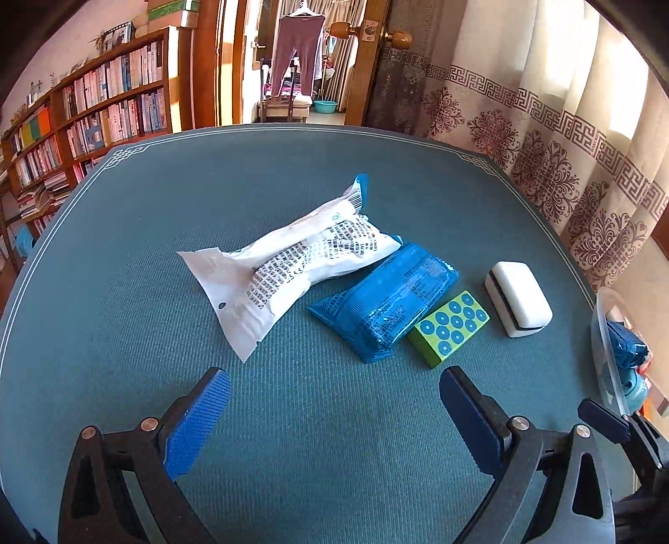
[INFO] the point at (442, 182)/the point at (474, 127) farther from lens: The point at (474, 127)
[INFO] distance between the point at (327, 326) and the point at (442, 182): 0.269 metres
[INFO] nearest pick (the point at (327, 326), the point at (133, 213)): The point at (327, 326)
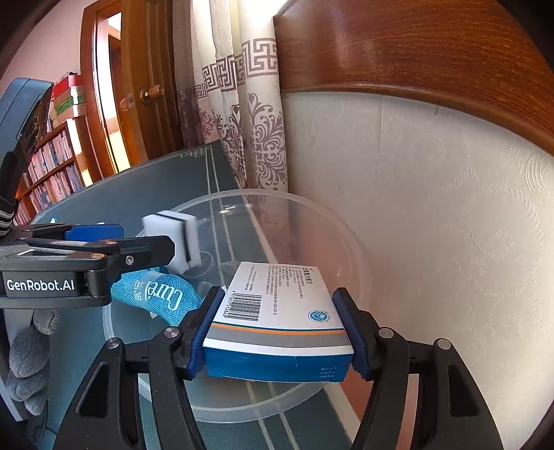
[INFO] the point at (302, 327)/the point at (203, 285) farther from lens: The point at (203, 285)
[INFO] distance between the point at (302, 327) and the point at (277, 71): 0.250 metres
[INFO] nearest pick (the point at (277, 71), the point at (184, 158)): The point at (277, 71)
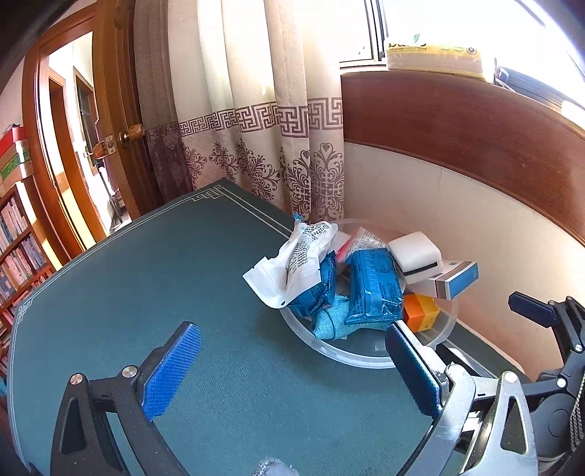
[INFO] the point at (173, 270)/the point at (217, 424) farther from lens: The point at (173, 270)
[INFO] distance between the point at (478, 181) and the point at (217, 424): 0.373 metres
[INFO] nearest pick (the point at (478, 181), the point at (394, 142)): The point at (478, 181)
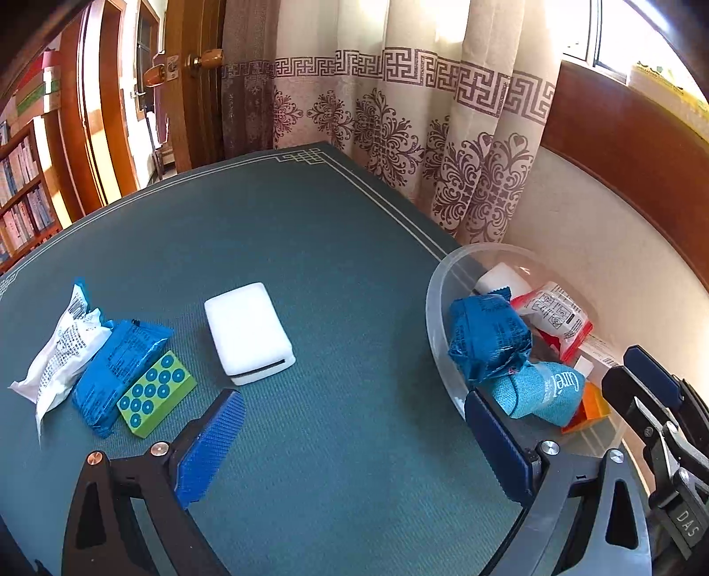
[INFO] the point at (576, 333)/the point at (219, 176) farther from lens: The point at (219, 176)
[INFO] distance between the point at (219, 176) and the point at (388, 443): 0.411 metres
[INFO] nearest pick (the point at (290, 459), the point at (189, 278)): The point at (290, 459)
